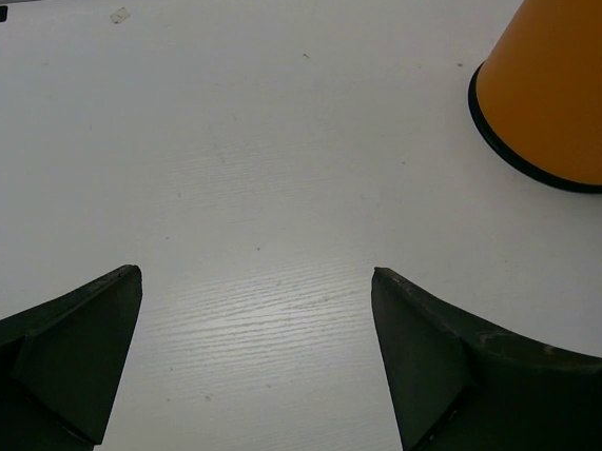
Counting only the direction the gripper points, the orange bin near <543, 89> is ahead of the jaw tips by 11.3 in.
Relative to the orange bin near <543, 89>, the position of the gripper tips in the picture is lower.
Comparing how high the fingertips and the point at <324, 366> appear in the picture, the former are higher.
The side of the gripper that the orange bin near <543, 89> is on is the right.
